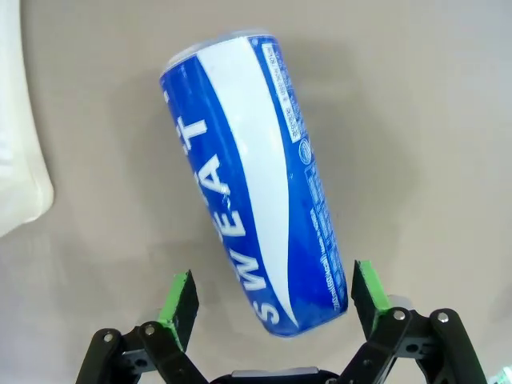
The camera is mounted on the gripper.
the can at column 252, row 183 span across: 1.7 in.
distance from camera to the can at column 252, row 183: 3.9 in.
